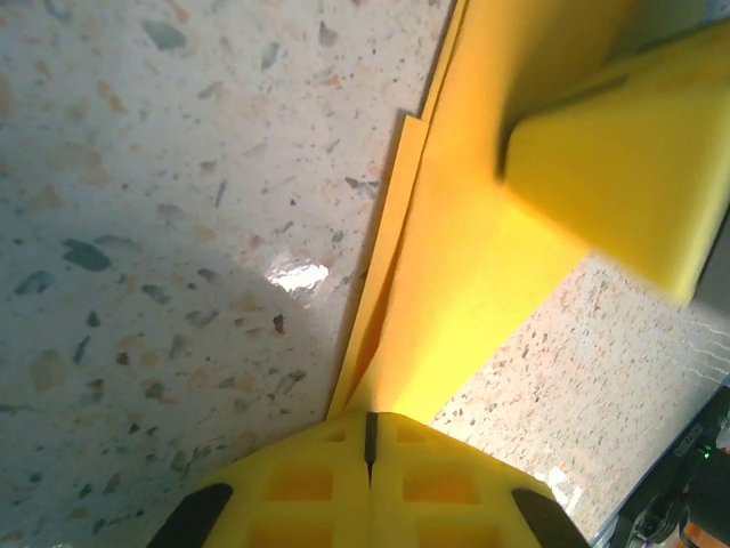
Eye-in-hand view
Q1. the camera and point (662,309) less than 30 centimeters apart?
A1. Yes.

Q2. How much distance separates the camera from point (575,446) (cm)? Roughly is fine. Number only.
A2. 19

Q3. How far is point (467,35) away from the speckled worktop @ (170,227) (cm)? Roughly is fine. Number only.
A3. 6

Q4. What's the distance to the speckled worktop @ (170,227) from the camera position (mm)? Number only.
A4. 56

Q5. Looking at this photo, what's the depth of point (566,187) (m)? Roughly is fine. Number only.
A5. 0.08

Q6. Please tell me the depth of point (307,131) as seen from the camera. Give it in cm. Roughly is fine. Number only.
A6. 6

